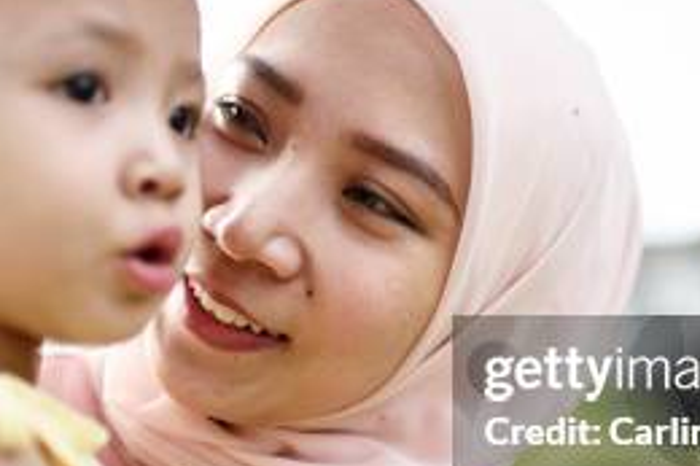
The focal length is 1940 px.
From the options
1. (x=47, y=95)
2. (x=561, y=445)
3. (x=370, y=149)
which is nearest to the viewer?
(x=47, y=95)

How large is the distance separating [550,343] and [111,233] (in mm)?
852

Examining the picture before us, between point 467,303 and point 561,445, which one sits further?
point 561,445

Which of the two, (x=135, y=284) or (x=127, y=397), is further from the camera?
(x=127, y=397)

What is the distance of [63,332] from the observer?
1069mm

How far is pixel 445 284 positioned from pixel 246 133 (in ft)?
0.70

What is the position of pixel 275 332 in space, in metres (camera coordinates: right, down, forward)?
(-0.06, 0.08, 1.52)

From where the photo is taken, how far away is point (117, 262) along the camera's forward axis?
3.45ft

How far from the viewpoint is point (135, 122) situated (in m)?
1.06

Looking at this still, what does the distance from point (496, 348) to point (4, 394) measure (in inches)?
32.2

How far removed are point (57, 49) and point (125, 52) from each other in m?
0.04

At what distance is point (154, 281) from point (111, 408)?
0.60m

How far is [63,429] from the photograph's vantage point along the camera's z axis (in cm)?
104

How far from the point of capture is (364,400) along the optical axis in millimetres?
1664

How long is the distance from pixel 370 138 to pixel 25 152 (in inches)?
22.3

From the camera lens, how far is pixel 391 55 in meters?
1.62

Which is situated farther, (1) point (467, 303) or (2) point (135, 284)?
(1) point (467, 303)

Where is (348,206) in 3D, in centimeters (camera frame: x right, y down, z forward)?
(0, -2, 156)

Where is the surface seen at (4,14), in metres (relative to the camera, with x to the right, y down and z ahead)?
(-0.19, -0.12, 1.04)

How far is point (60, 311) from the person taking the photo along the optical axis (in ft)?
3.48

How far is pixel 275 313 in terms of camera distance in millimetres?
1514

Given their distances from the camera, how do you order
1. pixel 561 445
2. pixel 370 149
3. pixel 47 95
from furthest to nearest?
pixel 561 445
pixel 370 149
pixel 47 95

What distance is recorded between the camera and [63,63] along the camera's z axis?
104 centimetres
